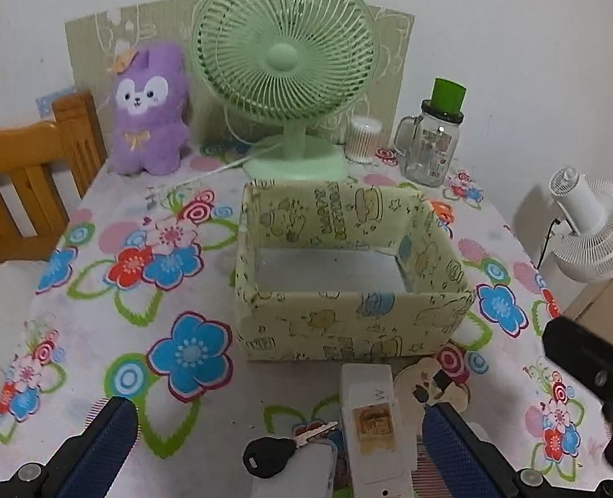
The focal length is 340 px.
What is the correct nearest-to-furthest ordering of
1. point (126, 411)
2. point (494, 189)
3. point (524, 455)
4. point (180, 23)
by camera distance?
point (126, 411), point (524, 455), point (180, 23), point (494, 189)

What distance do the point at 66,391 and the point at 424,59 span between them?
74.2cm

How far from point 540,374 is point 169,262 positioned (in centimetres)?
46.9

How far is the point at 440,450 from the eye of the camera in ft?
0.297

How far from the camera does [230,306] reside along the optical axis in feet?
1.144

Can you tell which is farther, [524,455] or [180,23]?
[180,23]

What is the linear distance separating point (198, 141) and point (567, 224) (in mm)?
850

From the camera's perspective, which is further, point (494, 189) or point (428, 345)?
point (494, 189)

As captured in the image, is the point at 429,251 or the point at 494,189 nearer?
the point at 429,251

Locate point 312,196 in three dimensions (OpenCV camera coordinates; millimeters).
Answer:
(7, -55, 360)

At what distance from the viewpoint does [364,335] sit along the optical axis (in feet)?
0.913

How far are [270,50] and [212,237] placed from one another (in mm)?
240

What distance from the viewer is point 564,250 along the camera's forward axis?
0.683 meters

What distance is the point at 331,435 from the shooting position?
0.257 metres

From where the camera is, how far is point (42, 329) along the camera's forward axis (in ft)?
0.959

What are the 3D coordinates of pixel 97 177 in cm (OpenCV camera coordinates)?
(-36.4, -14.1, 52.1)

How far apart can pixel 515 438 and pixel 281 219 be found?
0.345m

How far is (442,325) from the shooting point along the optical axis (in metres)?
0.285

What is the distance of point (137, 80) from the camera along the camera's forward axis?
453mm

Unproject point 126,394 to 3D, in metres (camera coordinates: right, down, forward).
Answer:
(-0.165, 0.130, 0.262)

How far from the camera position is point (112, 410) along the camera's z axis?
3.36 inches

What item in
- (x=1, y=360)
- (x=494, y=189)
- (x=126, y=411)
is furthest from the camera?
(x=494, y=189)

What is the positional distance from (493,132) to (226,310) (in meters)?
0.695
